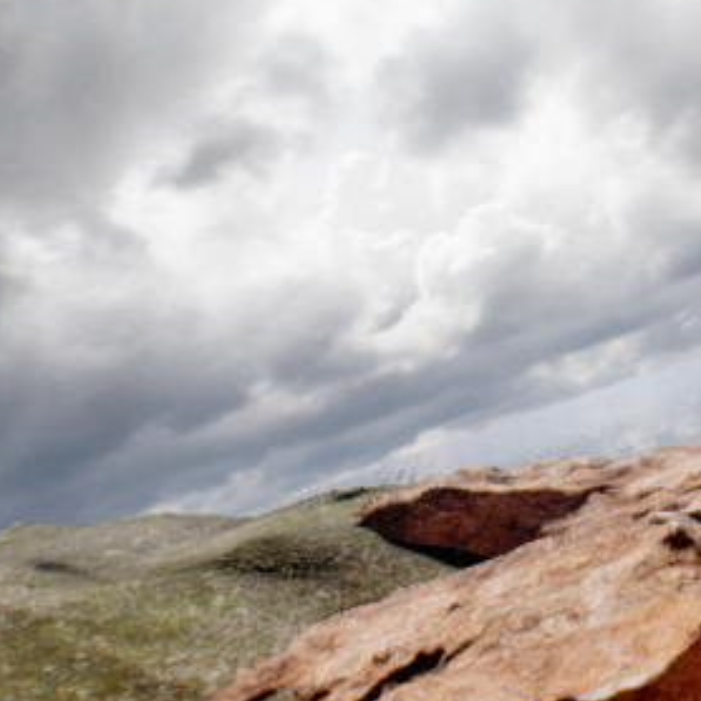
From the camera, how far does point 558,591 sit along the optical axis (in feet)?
216

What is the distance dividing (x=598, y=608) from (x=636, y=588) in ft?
16.1

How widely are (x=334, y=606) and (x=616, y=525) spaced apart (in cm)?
2678

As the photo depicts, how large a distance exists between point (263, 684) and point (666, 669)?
3197cm

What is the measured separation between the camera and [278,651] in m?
70.7

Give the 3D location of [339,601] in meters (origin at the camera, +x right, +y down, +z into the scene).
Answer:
(-0.43, 22.65, 78.95)

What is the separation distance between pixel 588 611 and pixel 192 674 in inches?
1247

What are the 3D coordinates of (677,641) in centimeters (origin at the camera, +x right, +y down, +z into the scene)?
(1800, 1551, 4479)

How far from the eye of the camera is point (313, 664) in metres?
67.0

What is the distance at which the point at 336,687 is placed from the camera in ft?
202

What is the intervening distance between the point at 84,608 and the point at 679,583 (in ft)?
183

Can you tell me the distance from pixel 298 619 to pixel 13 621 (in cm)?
2664

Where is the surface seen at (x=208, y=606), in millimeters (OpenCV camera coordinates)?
(-12666, 23287, 80969)

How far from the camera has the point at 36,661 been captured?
73082 mm

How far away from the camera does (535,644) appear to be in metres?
53.3

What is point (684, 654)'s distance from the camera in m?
43.6

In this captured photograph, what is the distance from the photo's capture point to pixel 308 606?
7853 cm

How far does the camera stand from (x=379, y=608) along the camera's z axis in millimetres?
73379
